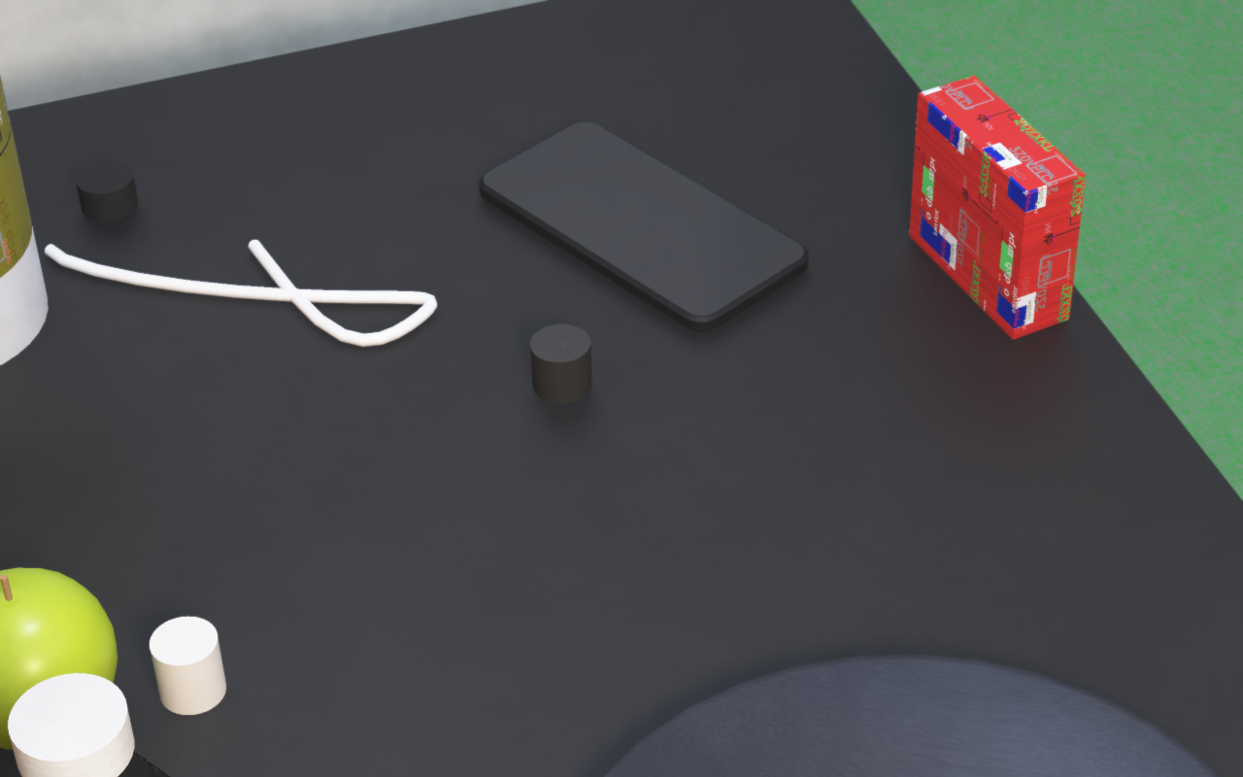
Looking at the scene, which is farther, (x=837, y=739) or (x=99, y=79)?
(x=99, y=79)

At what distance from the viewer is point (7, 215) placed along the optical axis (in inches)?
40.78

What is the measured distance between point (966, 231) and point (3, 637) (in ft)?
1.404

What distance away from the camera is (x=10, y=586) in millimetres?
884

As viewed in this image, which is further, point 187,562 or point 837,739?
point 187,562

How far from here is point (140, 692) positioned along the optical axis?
0.924 m

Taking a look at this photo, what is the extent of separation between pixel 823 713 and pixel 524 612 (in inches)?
4.95

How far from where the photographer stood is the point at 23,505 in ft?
3.281

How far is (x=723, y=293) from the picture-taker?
107.6cm

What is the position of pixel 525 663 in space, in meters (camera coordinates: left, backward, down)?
(0.034, -0.931, 0.099)

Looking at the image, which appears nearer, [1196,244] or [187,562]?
[187,562]

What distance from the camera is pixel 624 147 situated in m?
1.158

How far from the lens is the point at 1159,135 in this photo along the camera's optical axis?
2687mm

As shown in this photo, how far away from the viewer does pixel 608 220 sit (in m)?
1.116

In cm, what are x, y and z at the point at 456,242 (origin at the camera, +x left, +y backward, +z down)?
(7.1, -112.1, -6.3)

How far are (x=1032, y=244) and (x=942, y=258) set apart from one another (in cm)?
6.9

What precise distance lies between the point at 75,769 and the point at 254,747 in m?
0.255
